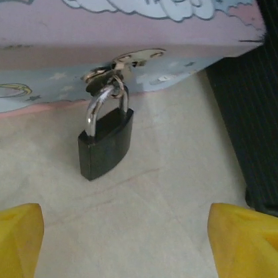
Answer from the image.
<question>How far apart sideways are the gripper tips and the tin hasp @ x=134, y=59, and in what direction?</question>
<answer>0.3 centimetres right</answer>
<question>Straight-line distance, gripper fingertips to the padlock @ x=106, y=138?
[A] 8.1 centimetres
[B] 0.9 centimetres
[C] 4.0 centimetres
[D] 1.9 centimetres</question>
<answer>[C] 4.0 centimetres</answer>
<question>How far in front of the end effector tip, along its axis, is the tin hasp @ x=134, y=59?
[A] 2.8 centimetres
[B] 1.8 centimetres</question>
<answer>[A] 2.8 centimetres</answer>
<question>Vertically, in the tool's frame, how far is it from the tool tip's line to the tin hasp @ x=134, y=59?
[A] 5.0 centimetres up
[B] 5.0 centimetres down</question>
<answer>[A] 5.0 centimetres up</answer>
